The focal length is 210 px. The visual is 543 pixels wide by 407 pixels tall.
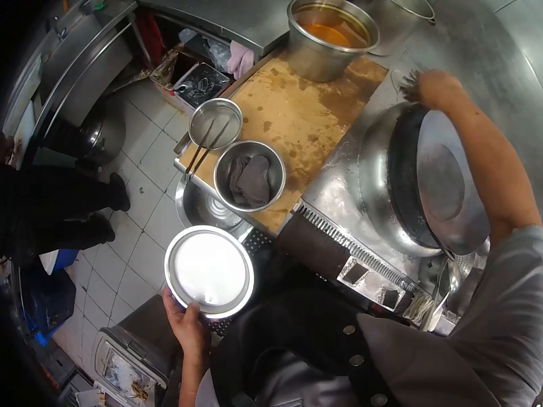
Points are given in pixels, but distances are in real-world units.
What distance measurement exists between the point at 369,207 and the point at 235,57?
0.64 meters

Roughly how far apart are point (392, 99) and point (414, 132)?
24.0 centimetres

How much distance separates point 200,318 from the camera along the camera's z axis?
326 mm

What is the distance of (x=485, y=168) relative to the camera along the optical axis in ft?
0.53

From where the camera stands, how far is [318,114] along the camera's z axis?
0.52 metres

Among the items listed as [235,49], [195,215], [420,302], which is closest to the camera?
[420,302]

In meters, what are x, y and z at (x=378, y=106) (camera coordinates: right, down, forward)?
(0.358, -0.342, 0.598)

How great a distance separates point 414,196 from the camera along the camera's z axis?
46.0 cm

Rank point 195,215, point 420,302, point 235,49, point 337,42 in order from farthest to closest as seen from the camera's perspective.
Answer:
1. point 195,215
2. point 235,49
3. point 420,302
4. point 337,42

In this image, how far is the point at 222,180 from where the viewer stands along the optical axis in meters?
0.46

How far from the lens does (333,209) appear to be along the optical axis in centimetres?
56.7

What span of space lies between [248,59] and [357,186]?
0.53m

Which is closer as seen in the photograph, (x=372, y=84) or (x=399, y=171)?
(x=399, y=171)

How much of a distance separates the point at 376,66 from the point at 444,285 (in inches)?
33.83

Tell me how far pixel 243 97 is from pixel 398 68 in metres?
0.64

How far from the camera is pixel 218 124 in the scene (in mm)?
476

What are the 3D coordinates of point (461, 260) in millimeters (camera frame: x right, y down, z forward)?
(738, 239, 552)

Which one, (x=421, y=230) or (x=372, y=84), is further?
(x=372, y=84)

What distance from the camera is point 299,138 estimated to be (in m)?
0.51

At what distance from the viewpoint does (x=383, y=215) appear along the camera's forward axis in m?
0.52

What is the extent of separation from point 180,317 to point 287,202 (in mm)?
348

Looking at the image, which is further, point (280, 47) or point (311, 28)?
point (280, 47)

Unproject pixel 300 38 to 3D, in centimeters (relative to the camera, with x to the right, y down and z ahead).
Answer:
(4.5, -37.8, 36.8)
